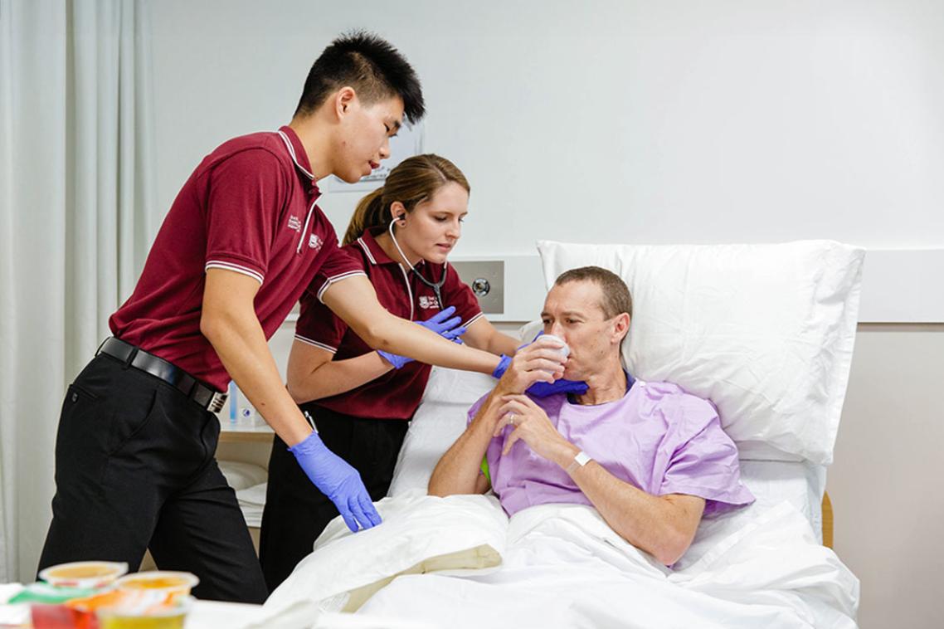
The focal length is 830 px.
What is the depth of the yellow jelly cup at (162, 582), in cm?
70.1
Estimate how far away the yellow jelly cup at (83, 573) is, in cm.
71.0
